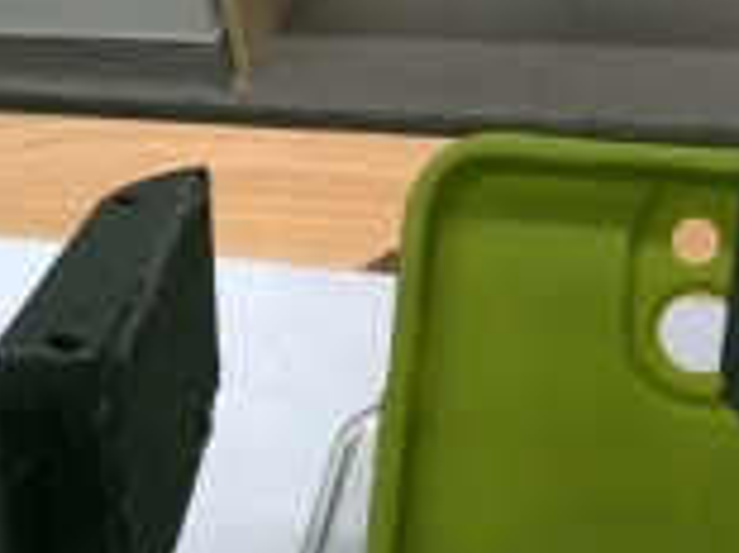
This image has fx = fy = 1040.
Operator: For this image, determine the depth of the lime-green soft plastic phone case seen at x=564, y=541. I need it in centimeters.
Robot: ~16.6 centimeters.
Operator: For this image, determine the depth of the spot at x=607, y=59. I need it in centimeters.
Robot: ~153.3 centimeters.
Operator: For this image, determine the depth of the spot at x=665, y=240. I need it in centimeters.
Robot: ~16.9 centimeters.
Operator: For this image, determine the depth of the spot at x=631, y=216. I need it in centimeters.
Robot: ~17.0 centimeters.
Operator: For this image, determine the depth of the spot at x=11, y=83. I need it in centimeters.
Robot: ~160.9 centimeters.
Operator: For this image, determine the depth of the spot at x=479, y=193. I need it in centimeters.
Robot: ~17.4 centimeters.
